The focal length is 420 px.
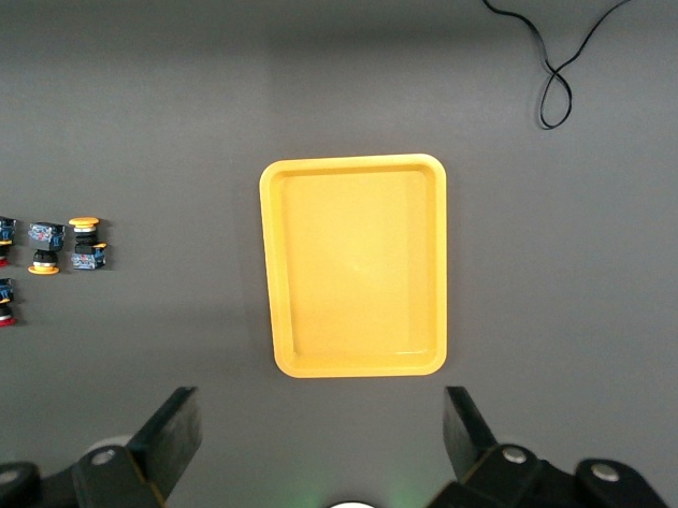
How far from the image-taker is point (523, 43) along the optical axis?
568 mm

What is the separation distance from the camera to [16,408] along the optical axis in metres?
0.74

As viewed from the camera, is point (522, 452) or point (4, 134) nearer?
point (522, 452)

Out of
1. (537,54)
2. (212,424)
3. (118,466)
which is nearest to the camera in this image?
(118,466)

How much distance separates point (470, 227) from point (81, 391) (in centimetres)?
71.1

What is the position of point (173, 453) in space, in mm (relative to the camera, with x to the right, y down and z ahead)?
(-52, 63, 129)

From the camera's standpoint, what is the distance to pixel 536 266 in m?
0.63

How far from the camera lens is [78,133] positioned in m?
0.64

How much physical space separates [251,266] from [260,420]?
26.9 cm

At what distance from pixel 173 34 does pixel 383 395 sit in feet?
2.10

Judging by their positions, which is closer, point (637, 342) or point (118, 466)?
point (118, 466)

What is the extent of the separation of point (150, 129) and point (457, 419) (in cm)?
63.8

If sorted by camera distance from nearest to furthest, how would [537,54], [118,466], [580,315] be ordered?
[118,466] < [537,54] < [580,315]

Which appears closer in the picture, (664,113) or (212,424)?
(664,113)

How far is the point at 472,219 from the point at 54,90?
658mm

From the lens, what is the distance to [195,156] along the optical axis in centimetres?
62.9

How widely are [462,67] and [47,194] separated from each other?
2.174ft

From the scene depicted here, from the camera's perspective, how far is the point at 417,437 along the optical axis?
0.69 meters

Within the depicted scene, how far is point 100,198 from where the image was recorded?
65.3cm

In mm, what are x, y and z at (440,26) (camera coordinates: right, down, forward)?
(140, -316, 571)

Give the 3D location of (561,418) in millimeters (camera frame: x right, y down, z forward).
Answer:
(364, 269, 671)

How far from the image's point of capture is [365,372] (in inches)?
25.73

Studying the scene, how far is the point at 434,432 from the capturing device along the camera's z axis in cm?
69.0
